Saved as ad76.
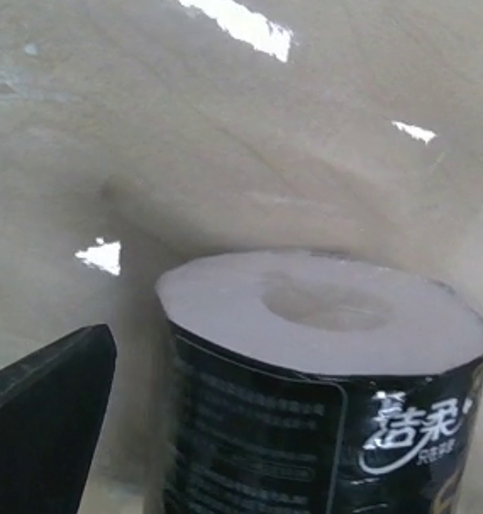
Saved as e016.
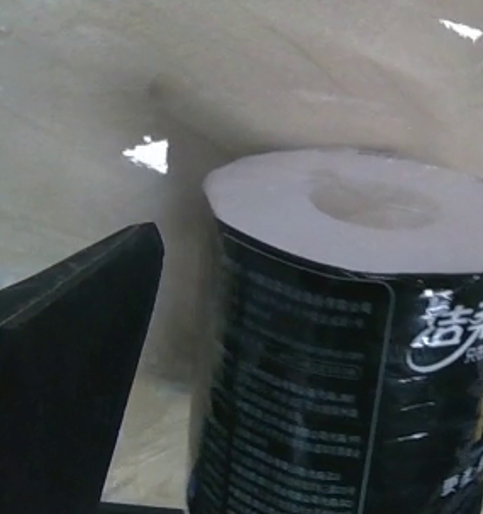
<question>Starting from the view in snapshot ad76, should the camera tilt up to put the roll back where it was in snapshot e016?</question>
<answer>no</answer>
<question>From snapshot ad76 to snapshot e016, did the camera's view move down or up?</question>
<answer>down</answer>
